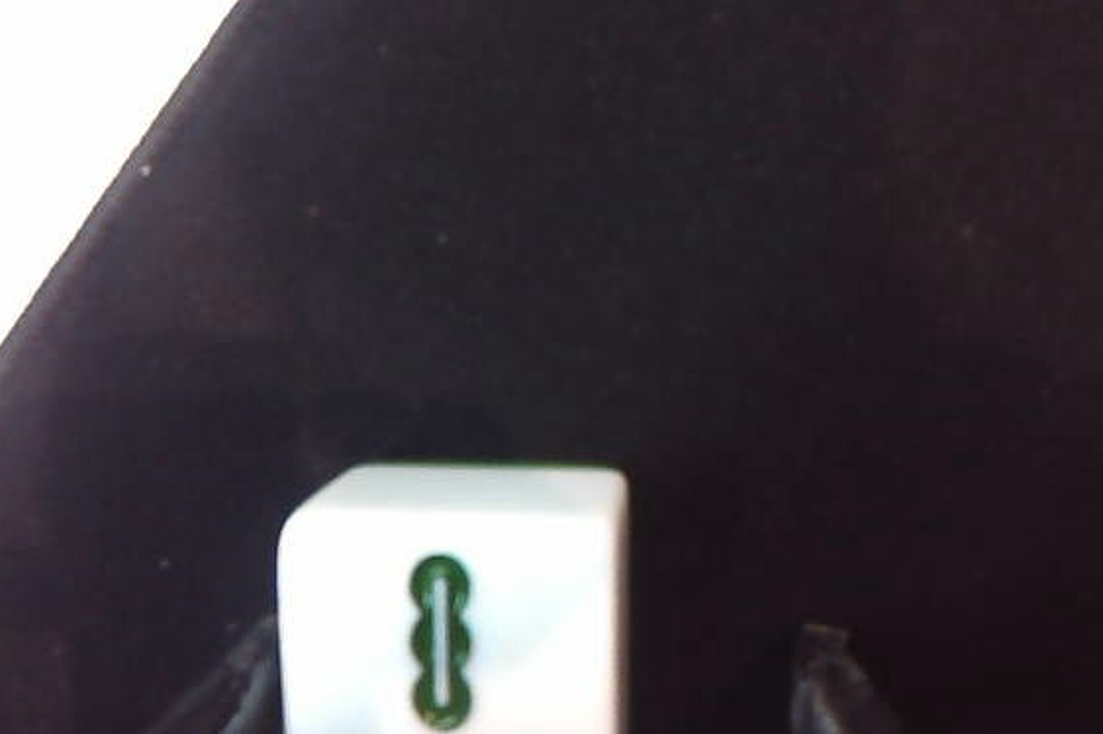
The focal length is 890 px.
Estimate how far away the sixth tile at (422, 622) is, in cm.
8.8
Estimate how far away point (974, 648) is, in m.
0.102
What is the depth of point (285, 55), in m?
0.102
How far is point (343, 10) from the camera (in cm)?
10.1
